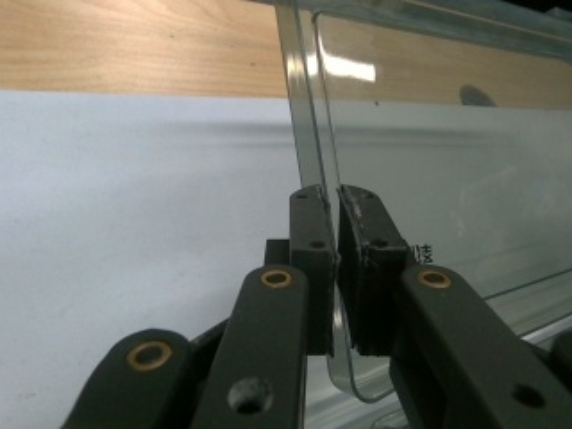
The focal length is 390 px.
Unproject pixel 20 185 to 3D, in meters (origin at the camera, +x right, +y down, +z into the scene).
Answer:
(-0.087, -0.010, 0.127)

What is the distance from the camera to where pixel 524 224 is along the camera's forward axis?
19.8 cm

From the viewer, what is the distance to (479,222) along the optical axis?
185 mm

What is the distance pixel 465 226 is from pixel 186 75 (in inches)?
6.26

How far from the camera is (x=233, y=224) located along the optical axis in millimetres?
153

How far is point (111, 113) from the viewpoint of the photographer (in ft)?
0.50

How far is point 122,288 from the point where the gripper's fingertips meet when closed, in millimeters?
68

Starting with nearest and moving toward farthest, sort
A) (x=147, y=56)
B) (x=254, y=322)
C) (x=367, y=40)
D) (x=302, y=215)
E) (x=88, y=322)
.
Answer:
(x=254, y=322), (x=302, y=215), (x=88, y=322), (x=367, y=40), (x=147, y=56)

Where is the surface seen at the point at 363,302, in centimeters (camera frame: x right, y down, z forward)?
(1.6, 1.8, 8.0)

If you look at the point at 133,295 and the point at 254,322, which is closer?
the point at 254,322

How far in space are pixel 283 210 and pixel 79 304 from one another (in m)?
0.08

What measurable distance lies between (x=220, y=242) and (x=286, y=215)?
0.107ft

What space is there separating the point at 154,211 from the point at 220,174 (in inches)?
1.27

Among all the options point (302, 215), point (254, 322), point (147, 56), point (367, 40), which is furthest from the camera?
point (147, 56)

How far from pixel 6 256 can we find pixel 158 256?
0.04m

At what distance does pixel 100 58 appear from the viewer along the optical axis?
0.610 feet

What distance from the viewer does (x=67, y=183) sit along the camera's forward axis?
0.437 ft

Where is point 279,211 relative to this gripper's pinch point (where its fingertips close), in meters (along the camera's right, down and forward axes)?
(-0.014, -0.008, 0.052)

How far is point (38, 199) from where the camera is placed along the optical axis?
127 mm

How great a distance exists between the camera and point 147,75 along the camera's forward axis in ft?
0.63

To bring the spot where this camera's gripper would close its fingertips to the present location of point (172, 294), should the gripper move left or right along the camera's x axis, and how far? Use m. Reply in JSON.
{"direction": "left", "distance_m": 0.050}

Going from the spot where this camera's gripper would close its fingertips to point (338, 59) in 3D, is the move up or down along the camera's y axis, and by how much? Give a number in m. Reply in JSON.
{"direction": "up", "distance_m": 0.067}

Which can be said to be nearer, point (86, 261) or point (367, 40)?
point (86, 261)

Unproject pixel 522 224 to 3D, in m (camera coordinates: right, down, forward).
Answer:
(0.122, 0.005, 0.197)

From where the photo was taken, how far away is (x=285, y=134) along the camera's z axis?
18.6 cm

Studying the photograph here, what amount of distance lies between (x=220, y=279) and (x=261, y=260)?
0.02m

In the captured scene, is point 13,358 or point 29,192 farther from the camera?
point 29,192
